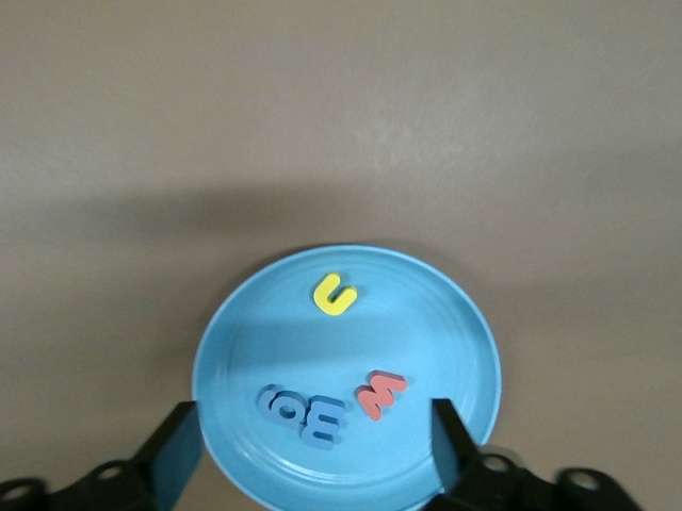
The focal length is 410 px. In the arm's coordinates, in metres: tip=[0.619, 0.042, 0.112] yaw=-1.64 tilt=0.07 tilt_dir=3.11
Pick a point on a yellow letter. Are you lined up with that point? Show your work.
Yellow letter: at (323, 297)
Where the gripper would land: (324, 318)
Error right in the picture ≈ 0.000 m
Error up in the picture ≈ 0.016 m
Picture right, in the arm's axes = (cos(yaw), sin(yaw)) = (cos(-1.64), sin(-1.64)) = (-0.069, -0.998)
Picture up, in the arm's axes = (-sin(yaw), cos(yaw)) = (0.998, -0.069)
Move = error right × picture right + error up × picture up = 0.000 × (-0.069, -0.998) + 0.016 × (0.998, -0.069) = (0.016, -0.001) m
Goal = tip + move = (0.619, 0.042) + (0.016, -0.001) = (0.635, 0.041) m
Distance to move = √(0.016² + (-0.001)²) = 0.016 m
Lined up (within 0.02 m)? 0.016 < 0.02, so yes
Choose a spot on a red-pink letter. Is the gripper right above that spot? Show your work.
Red-pink letter: at (380, 393)
Where the gripper would land: (324, 318)
Error right in the picture ≈ 0.038 m
Error up in the picture ≈ -0.053 m
Picture right, in the arm's axes = (cos(yaw), sin(yaw)) = (cos(-1.64), sin(-1.64)) = (-0.069, -0.998)
Picture up, in the arm's axes = (-sin(yaw), cos(yaw)) = (0.998, -0.069)
Move = error right × picture right + error up × picture up = 0.038 × (-0.069, -0.998) + (-0.053) × (0.998, -0.069) = (-0.056, -0.034) m
Goal = tip + move = (0.619, 0.042) + (-0.056, -0.034) = (0.563, 0.008) m
Distance to move = √((-0.056)² + (-0.034)²) = 0.066 m
Lined up (within 0.02 m)? 0.066 ≥ 0.02, so no
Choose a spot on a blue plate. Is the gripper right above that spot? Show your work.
Blue plate: at (437, 319)
Where the gripper would land: (324, 318)
Error right in the picture ≈ 0.073 m
Error up in the picture ≈ -0.001 m
Picture right, in the arm's axes = (cos(yaw), sin(yaw)) = (cos(-1.64), sin(-1.64)) = (-0.069, -0.998)
Picture up, in the arm's axes = (-sin(yaw), cos(yaw)) = (0.998, -0.069)
Move = error right × picture right + error up × picture up = 0.073 × (-0.069, -0.998) + (-0.001) × (0.998, -0.069) = (-0.006, -0.073) m
Goal = tip + move = (0.619, 0.042) + (-0.006, -0.073) = (0.613, -0.031) m
Distance to move = √((-0.006)² + (-0.073)²) = 0.073 m
Lined up (within 0.02 m)? 0.073 ≥ 0.02, so no
